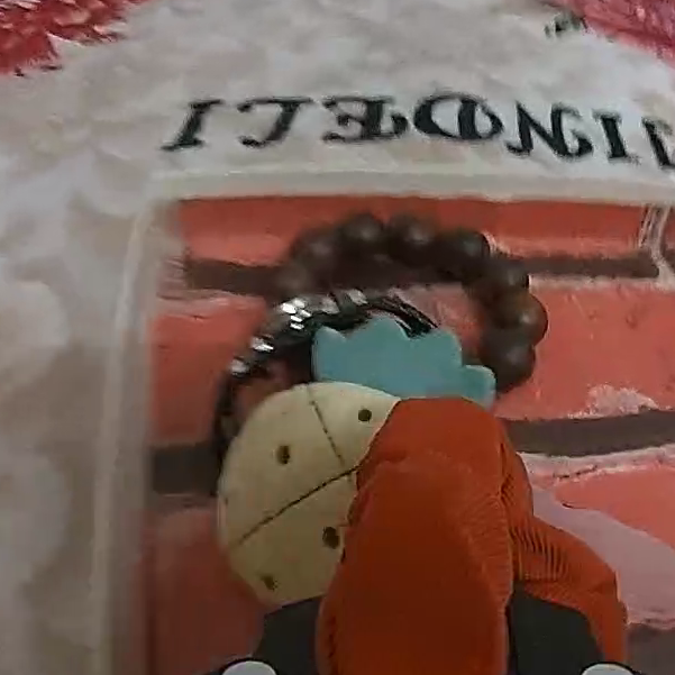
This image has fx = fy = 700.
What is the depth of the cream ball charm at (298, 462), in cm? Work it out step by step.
True size ≈ 5.0 cm
Opposite edges: (252, 589), (327, 382)
Apparent size = √((327 - 252)² + (589 - 382)²) = 220 px
Depth = focal length · true size / apparent size = 700 · 5.0 / 220 = 15.9 cm
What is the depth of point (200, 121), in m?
0.312
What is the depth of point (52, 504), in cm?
17.4
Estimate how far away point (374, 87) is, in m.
0.352
